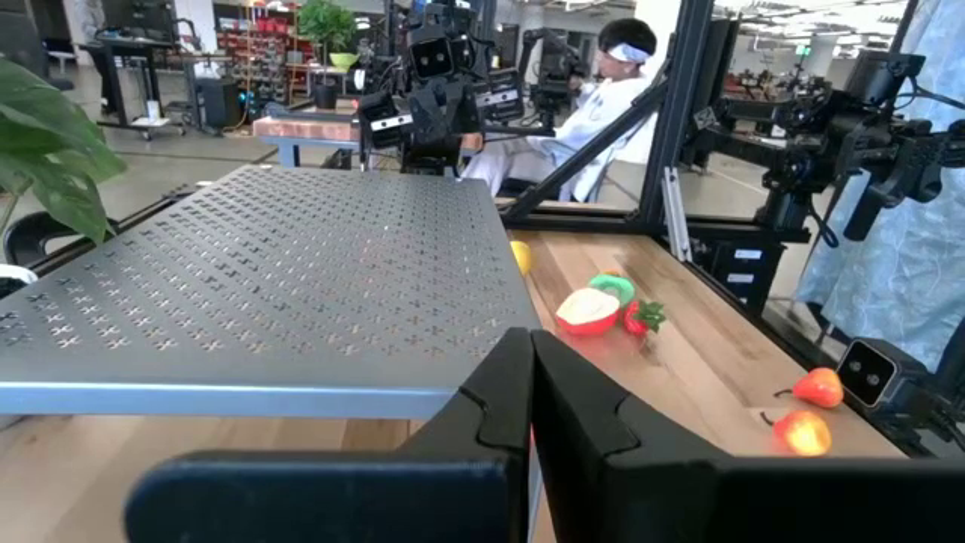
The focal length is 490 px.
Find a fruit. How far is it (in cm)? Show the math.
Location: (588, 311)
Edges: (557, 311), (617, 311)
Size in the image = 617 - 557 = 60 px
Physical size ≈ 6.0 cm
Depth = focal length × physical size / size in the image = 490 × 6.0 / 60 = 49.0 cm
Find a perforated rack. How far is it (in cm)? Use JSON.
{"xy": [312, 294], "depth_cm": 23.2}
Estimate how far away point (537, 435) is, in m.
0.093
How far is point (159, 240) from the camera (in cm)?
27.2
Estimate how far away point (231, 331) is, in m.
0.196
